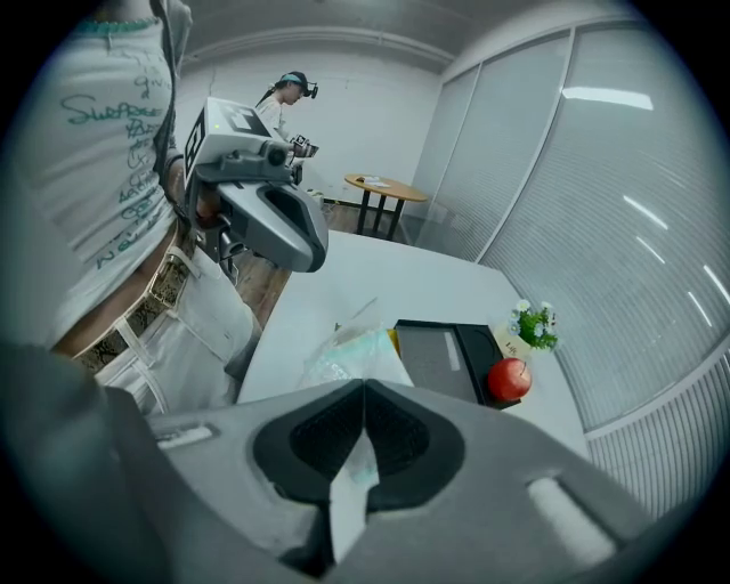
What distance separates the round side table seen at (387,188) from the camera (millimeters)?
approx. 1643 millimeters

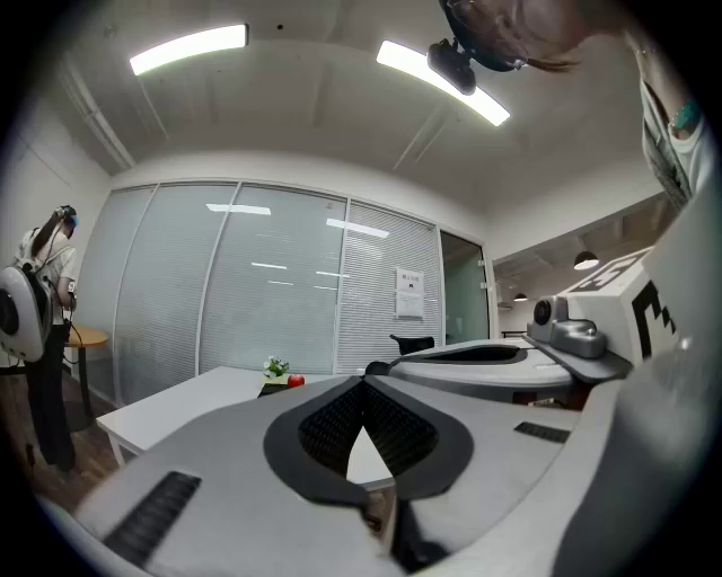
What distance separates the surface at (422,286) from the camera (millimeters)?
approx. 1710 millimeters

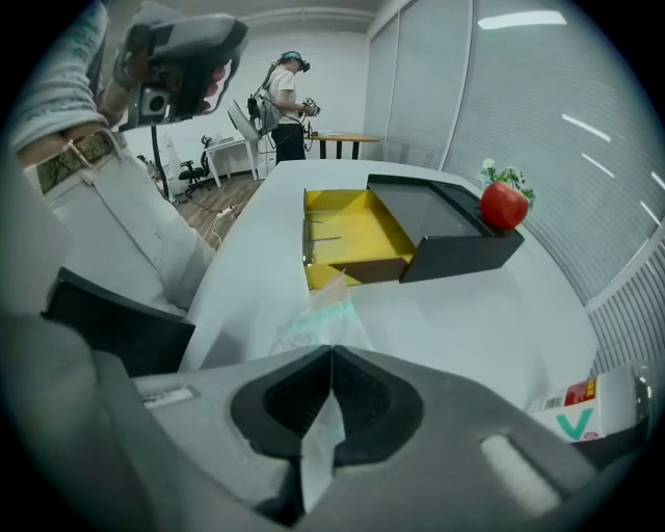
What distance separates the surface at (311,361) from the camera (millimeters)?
approx. 83 millimeters

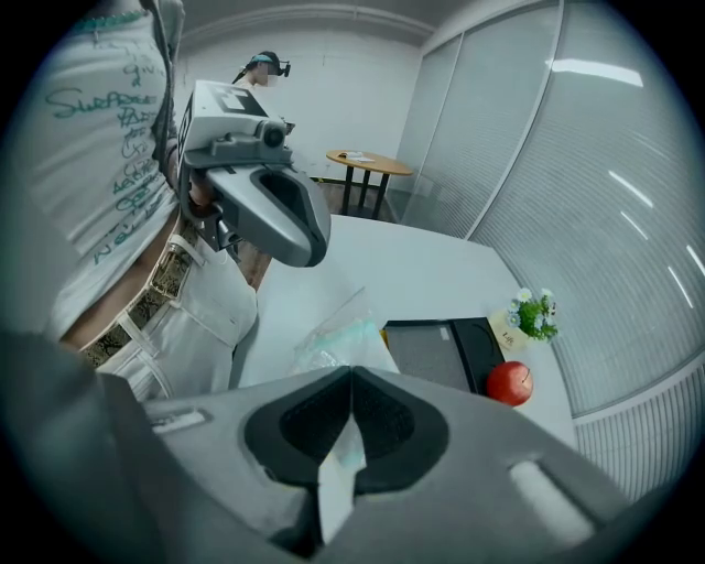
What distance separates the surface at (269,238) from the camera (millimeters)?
approx. 92 millimeters

